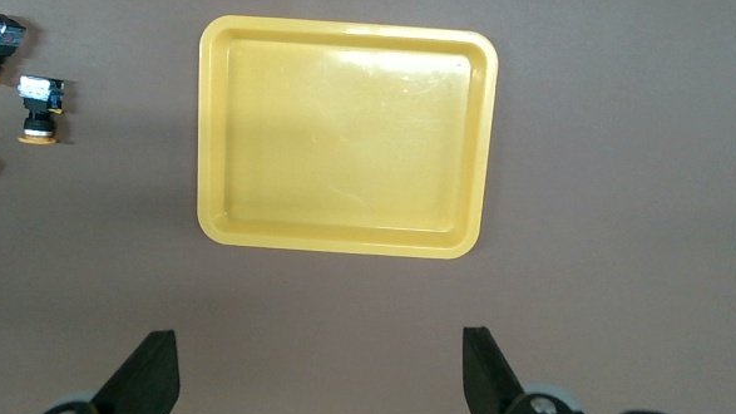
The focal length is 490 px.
how much sideways and how much vertical for the gripper to target the yellow tray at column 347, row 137
Tell me briefly. Adjust 1 cm right and 4 cm up.
Suppose you drive the end effector forward by 27 cm. Would you still come up short of the yellow tray? Return a boolean. true
